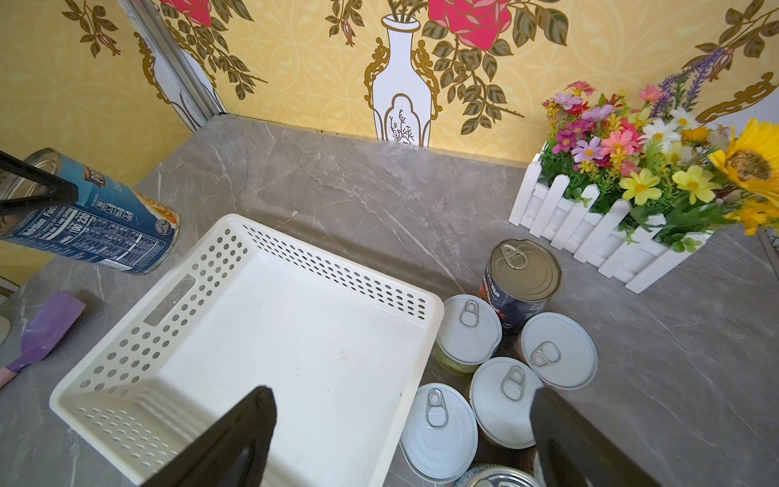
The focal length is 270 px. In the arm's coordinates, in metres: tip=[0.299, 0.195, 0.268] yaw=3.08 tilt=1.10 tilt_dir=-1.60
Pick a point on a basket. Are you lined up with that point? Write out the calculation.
Basket: pixel (337, 276)
Where the gripper would land if lowered vertically: (411, 440)
Error right in the image ≈ -0.101 m
Error up in the image ≈ 0.180 m
Image right, in the arm's axes = (cos(yaw), sin(yaw)) = (cos(3.08), sin(3.08)) = (-0.998, 0.062)
Image up, in the arm's axes = (-sin(yaw), cos(yaw)) = (-0.062, -0.998)
Move = error right * image right + error up * image up = -0.101 * (-0.998, 0.062) + 0.180 * (-0.062, -0.998) = (0.090, -0.186) m
New position = tip + move = (0.299, 0.195) + (0.090, -0.186) = (0.389, 0.009) m
Length of the move = sqrt(0.090^2 + (-0.186)^2) = 0.207 m
Lined up (within 0.02 m)? 0.207 >= 0.02, so no
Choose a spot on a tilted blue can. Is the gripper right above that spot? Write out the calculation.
Tilted blue can: pixel (105, 227)
Where the gripper would land if lowered vertically: (411, 440)
Error right in the image ≈ -0.285 m
Error up in the image ≈ 0.148 m
Image right, in the arm's axes = (cos(yaw), sin(yaw)) = (cos(3.08), sin(3.08)) = (-0.998, 0.062)
Image up, in the arm's axes = (-sin(yaw), cos(yaw)) = (-0.062, -0.998)
Move = error right * image right + error up * image up = -0.285 * (-0.998, 0.062) + 0.148 * (-0.062, -0.998) = (0.275, -0.165) m
New position = tip + move = (0.299, 0.195) + (0.275, -0.165) = (0.574, 0.030) m
Length of the move = sqrt(0.275^2 + (-0.165)^2) = 0.321 m
Lined up (within 0.02 m)? 0.321 >= 0.02, so no
